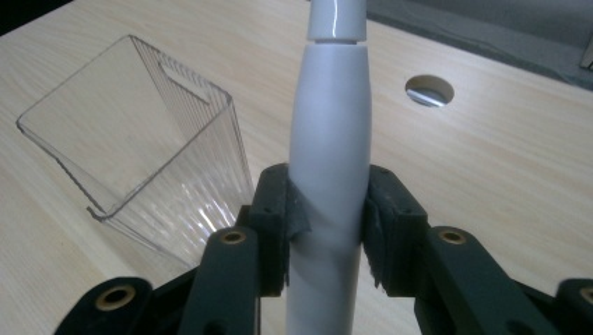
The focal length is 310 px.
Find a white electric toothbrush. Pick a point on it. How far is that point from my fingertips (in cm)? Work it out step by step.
Where the fingertips would meet: pixel (320, 185), depth ≈ 11.2 cm
White electric toothbrush: pixel (332, 159), depth ≈ 8.3 cm
Forward = object depth − fingertip depth = 8.3 − 11.2 = -2.9 cm
Right of the fingertips ≈ 0.1 cm
Down from the fingertips ≈ -0.9 cm
Total distance = √(forward² + right² + down²) = √((-2.9)² + 0.1² + (-0.9)²) = 3.0 cm
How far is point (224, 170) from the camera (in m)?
0.190
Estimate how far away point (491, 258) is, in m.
0.062
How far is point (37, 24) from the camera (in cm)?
44.7
